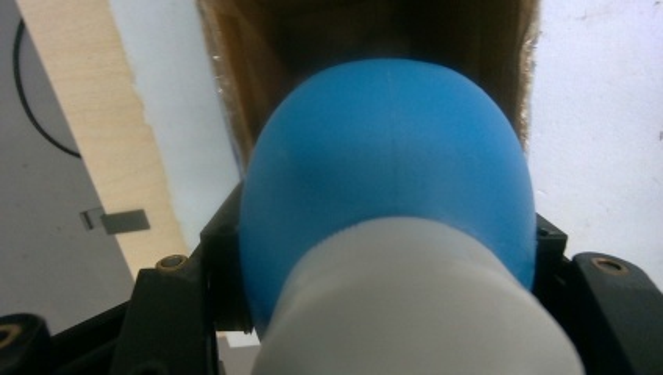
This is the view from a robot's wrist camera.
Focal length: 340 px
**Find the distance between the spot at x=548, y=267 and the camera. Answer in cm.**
Approx. 9.0 cm

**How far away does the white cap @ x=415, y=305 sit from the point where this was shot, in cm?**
Approx. 5.1 cm

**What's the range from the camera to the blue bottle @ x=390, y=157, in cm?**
Approx. 7.4 cm

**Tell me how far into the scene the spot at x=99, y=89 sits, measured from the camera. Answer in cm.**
Approx. 28.8 cm

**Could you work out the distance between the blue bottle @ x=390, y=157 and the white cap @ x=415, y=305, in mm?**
Approx. 34 mm

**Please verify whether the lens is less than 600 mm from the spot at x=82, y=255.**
No

